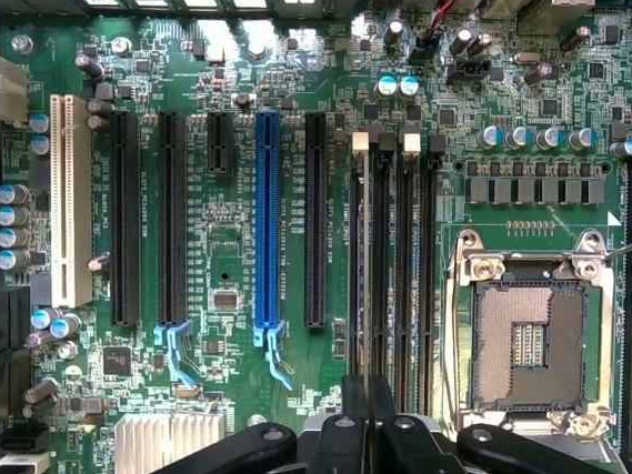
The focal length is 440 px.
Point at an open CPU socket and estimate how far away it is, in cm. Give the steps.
Location: (529, 338)
Edge pixels: (445, 340), (614, 342)
Size in the image = √((614 - 445)² + (342 - 340)²) = 169 px
Actual size ≈ 7.8 cm
Distance from the camera = focal length × actual size / size in the image = 440 × 7.8 / 169 = 20.3 cm
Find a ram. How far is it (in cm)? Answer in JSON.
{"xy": [368, 288], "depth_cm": 18.7}
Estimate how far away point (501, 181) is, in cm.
18.7
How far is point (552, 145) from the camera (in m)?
0.19
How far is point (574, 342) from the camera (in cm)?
19.5
